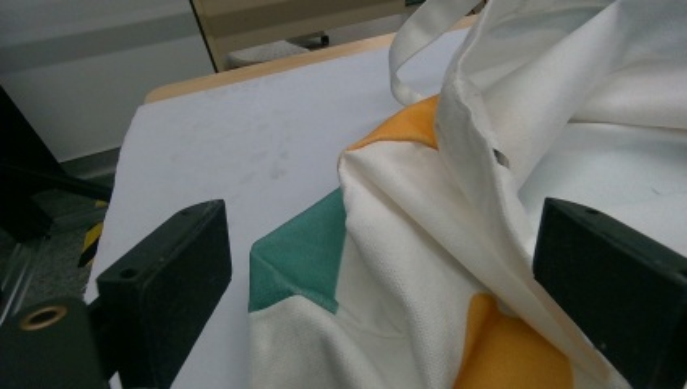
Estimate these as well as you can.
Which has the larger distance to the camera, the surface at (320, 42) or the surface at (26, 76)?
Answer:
surface at (320, 42)
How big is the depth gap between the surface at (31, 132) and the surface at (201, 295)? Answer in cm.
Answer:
91.8
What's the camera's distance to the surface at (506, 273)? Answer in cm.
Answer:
12.9
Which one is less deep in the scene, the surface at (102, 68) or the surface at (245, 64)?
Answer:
surface at (102, 68)
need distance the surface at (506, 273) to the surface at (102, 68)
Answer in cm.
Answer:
143.6
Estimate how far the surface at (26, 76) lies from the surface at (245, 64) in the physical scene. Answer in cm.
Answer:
88.0
